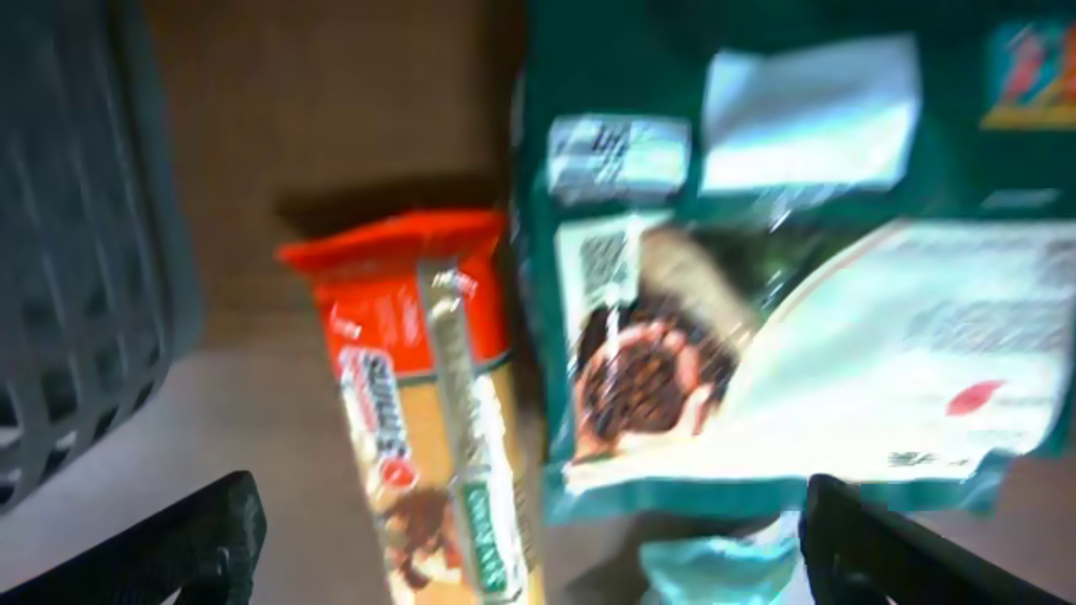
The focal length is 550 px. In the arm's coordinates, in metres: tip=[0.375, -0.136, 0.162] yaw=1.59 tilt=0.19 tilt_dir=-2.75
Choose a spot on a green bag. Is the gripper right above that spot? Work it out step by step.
Green bag: pixel (797, 177)
Going straight down, the gripper lands at: (554, 325)
Error right in the image ≈ 0.077 m
Error up in the image ≈ 0.053 m
Image right, in the arm's axes = (cos(yaw), sin(yaw)) = (cos(1.59), sin(1.59)) = (-0.019, 1.000)
Image up, in the arm's axes = (-sin(yaw), cos(yaw)) = (-1.000, -0.019)
Move = error right * image right + error up * image up = 0.077 * (-0.019, 1.000) + 0.053 * (-1.000, -0.019) = (-0.054, 0.076) m
Target = tip + move = (0.375, -0.136) + (-0.054, 0.076) = (0.321, -0.060) m
Distance to move = sqrt((-0.054)^2 + 0.076^2) = 0.093 m
Lined up (within 0.02 m)? 0.093 >= 0.02, so no
